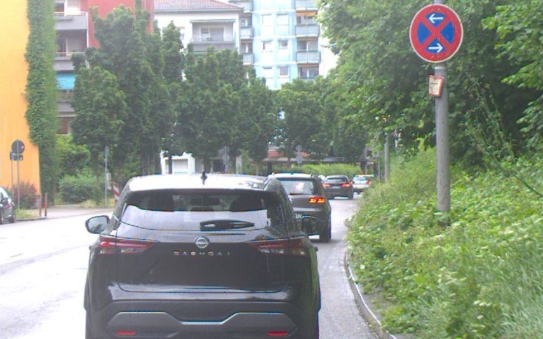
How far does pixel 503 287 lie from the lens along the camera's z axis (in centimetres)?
1537

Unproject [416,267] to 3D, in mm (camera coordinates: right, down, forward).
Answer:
(1496, 1009, 22556)

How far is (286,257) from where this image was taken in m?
15.8

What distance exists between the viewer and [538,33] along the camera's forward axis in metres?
27.7

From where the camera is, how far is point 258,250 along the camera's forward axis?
15.8 m

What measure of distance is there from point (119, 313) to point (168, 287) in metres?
0.41

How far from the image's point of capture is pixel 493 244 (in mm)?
18588

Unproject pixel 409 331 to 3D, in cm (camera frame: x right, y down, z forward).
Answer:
(131, 152, 2061)

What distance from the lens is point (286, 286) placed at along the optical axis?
15786 mm

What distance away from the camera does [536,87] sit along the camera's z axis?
32687mm

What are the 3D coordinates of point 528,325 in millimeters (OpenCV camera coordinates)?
(1696, 1023, 14376)

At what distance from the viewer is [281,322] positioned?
15715mm

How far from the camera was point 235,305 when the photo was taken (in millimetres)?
15760
